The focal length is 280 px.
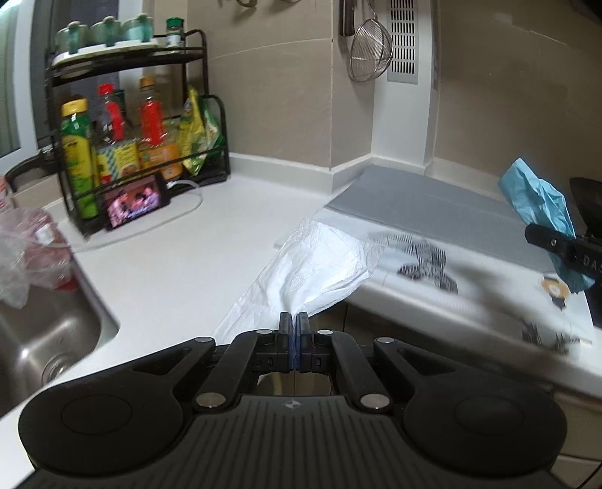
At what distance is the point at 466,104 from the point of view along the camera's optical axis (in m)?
0.631

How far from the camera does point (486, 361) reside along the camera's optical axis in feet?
0.918

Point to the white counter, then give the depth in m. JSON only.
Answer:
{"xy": [181, 256], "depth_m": 0.418}

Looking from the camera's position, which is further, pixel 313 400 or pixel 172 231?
pixel 172 231

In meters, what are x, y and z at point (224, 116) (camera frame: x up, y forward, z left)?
(0.339, 0.635, 0.178)

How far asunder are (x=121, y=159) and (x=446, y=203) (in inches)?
27.65

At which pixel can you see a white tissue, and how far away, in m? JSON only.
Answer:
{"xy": [309, 263], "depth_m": 0.164}

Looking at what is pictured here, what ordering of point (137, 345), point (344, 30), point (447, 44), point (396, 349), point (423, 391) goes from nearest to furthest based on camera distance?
point (423, 391)
point (396, 349)
point (137, 345)
point (344, 30)
point (447, 44)

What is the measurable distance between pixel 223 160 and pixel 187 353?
2.296ft

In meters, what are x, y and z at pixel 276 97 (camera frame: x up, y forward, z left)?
(0.343, 0.559, 0.042)

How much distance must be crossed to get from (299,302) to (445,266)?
12.00 inches

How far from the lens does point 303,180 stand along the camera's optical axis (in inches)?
24.19

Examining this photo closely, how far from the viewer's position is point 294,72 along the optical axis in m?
0.503

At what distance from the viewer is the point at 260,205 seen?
56.0 cm

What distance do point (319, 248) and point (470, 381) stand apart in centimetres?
12.0

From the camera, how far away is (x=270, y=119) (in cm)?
59.8

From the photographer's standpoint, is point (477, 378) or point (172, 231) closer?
point (477, 378)

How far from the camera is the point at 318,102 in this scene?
0.513 metres

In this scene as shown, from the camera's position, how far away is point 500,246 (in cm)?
42.0
